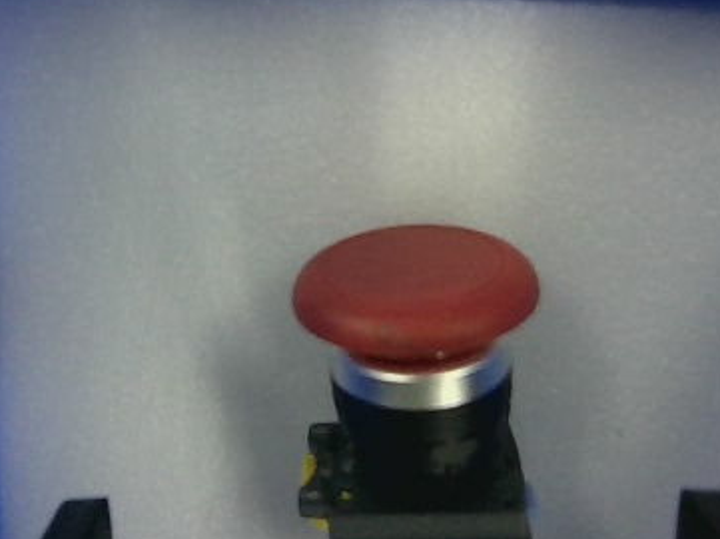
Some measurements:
87 millimetres wide hole, the red-capped button pass or not
Yes or no? -> yes
